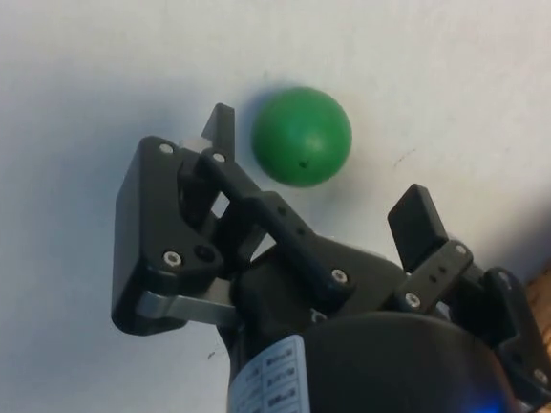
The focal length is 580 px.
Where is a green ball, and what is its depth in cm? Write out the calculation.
Location: (301, 133)
Edge pixels: (267, 172), (337, 102)
Apparent size = sqrt((337 - 267)^2 + (172 - 102)^2) = 99 px
Actual size: about 4.2 cm
Depth = focal length * actual size / apparent size = 580 * 4.2 / 99 = 24.6 cm
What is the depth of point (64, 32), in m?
0.250
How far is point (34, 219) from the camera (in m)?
0.309
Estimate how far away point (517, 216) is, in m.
0.317
